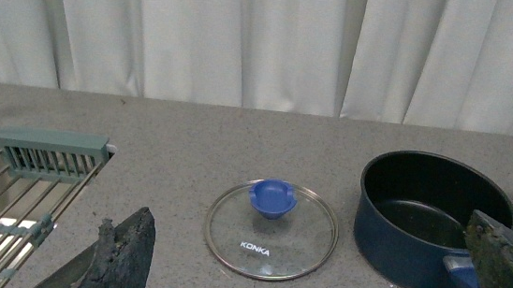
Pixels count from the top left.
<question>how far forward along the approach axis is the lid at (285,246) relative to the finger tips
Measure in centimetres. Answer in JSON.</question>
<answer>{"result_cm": 25.8}</answer>
